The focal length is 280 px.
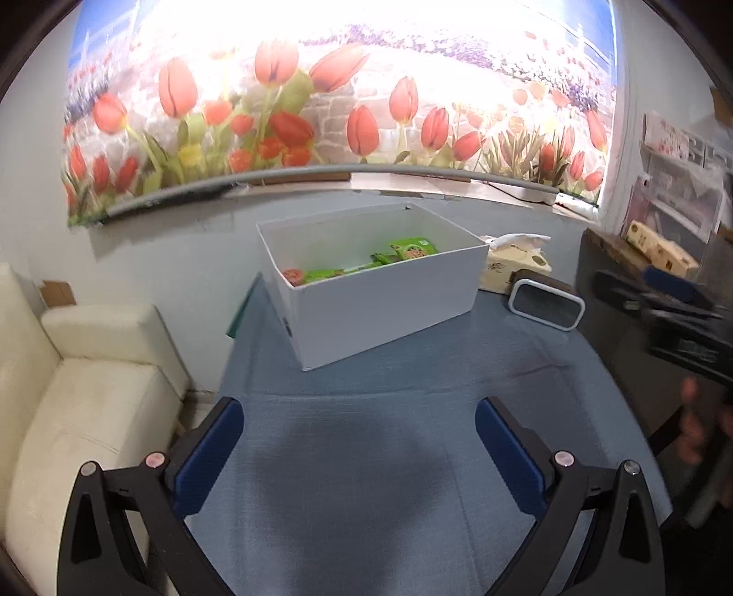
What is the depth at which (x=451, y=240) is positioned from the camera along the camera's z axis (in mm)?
432

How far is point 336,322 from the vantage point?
1.006 ft

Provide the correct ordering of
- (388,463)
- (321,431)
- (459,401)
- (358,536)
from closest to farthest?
(358,536) → (388,463) → (321,431) → (459,401)

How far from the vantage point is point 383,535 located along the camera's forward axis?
18.8cm

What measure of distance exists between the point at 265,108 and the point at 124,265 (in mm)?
553

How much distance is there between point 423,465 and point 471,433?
0.067m

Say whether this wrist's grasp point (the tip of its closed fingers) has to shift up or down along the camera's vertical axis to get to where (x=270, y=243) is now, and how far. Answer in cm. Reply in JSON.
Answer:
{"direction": "up", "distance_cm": 15.1}

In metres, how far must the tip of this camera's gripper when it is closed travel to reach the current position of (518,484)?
0.083

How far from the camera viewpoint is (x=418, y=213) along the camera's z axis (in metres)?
0.486

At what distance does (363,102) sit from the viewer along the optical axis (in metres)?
0.401

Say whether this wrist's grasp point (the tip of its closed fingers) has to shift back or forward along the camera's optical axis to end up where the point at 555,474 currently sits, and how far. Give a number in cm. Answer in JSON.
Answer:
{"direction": "back", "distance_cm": 7.2}

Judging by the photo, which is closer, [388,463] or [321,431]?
[388,463]

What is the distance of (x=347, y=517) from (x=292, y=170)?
52.8 cm

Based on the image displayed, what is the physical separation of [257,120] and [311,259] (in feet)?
0.933

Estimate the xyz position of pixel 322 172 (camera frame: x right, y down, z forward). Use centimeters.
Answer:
(-7.3, -27.0, 47.5)

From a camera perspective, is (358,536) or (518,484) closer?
(518,484)

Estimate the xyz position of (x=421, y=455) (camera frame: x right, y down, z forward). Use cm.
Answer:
(6.0, 13.7, 25.2)

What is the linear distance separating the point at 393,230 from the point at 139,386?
0.755 meters

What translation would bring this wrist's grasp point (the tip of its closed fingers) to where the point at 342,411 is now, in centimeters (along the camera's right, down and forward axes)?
(-2.0, 6.8, 16.0)

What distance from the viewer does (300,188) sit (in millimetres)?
532

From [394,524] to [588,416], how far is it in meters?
0.287

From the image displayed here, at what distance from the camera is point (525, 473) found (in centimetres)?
6.6

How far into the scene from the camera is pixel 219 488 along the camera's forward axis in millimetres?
207

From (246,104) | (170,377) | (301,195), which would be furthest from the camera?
(170,377)

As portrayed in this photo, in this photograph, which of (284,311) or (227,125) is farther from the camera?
(227,125)

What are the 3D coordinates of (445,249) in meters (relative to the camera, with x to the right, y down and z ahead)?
(0.141, -0.114, 0.453)

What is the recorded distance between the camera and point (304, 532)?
0.186 m
